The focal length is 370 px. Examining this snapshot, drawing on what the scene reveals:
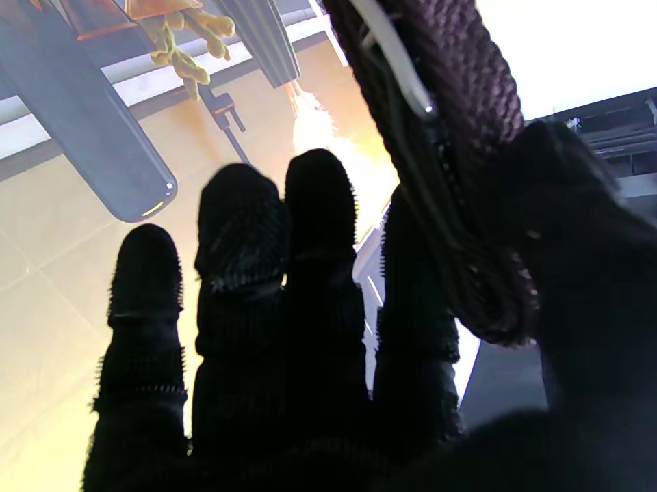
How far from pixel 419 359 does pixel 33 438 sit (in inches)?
14.11

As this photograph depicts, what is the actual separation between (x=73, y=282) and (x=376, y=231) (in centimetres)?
54.5

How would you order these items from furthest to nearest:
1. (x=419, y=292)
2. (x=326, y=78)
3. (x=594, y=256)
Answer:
(x=326, y=78), (x=419, y=292), (x=594, y=256)

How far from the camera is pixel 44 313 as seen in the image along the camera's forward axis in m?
0.316

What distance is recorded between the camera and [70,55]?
0.362 meters

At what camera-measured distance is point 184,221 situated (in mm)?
437

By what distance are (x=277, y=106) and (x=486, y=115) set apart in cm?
54.5

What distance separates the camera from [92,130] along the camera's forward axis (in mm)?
368

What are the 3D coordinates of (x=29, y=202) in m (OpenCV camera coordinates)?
(-0.272, -0.040, 0.319)

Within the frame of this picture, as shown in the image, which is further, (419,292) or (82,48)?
(82,48)

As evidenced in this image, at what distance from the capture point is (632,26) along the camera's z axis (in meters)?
3.194

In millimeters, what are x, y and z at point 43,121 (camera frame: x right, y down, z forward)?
(-272, -119, 336)

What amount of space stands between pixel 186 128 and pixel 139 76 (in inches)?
2.98

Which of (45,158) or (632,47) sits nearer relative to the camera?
(45,158)

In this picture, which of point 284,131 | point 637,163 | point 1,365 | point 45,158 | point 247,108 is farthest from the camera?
point 637,163

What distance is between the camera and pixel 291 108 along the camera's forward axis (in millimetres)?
615

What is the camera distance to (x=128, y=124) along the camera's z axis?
1.305ft

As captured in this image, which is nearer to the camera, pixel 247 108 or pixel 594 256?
pixel 594 256

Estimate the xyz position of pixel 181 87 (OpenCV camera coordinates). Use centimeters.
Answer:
(-18.5, -19.9, 45.5)

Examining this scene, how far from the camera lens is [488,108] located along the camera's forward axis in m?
0.093

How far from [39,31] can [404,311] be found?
17.57 inches

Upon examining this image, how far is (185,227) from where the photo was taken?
43.8 cm

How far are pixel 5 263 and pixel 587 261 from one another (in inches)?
15.65
